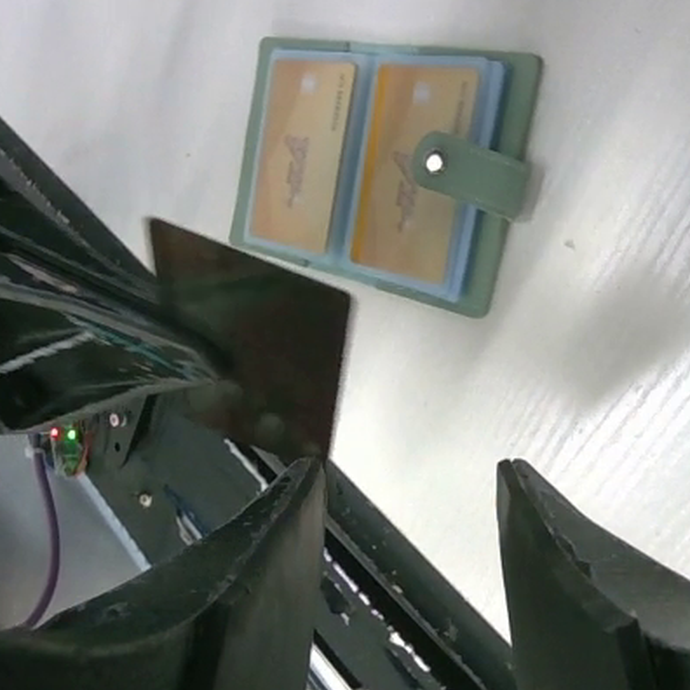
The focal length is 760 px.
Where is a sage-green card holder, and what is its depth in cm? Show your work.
Pixel: (387, 159)
Edges: (368, 283), (403, 45)
Apparent span = √((403 - 368)² + (283 - 45)²) = 241 px
True span ≈ 10.1 cm
Depth = focal length × true span / apparent span = 760 × 10.1 / 241 = 31.9 cm
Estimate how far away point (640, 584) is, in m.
0.084
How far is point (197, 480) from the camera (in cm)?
43.5
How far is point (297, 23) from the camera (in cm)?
36.1
